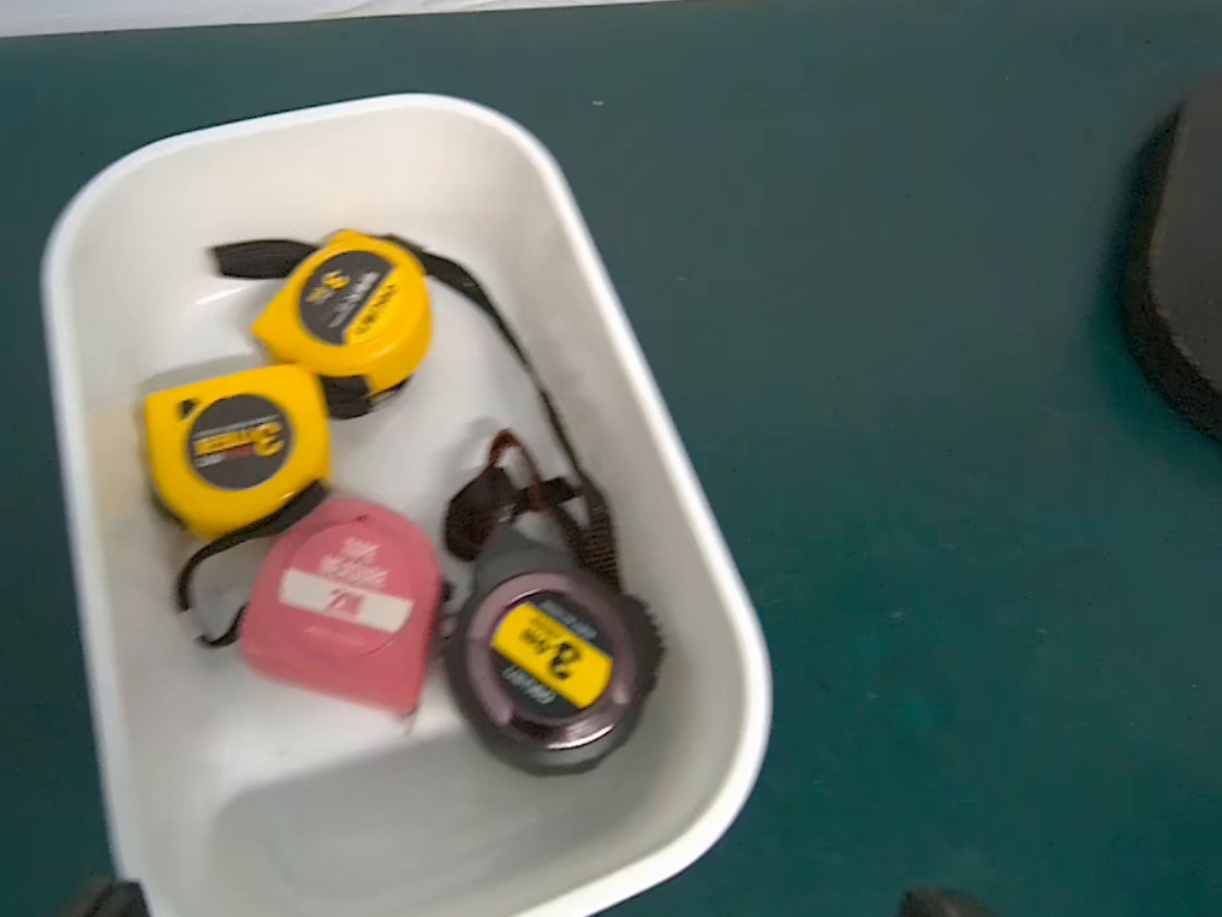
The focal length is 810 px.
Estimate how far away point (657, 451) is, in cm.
23.7
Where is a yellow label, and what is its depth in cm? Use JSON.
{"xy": [538, 643], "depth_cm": 23.7}
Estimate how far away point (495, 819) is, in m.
0.248
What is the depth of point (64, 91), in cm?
34.6
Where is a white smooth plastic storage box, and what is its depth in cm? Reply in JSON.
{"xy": [338, 853], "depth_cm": 24.1}
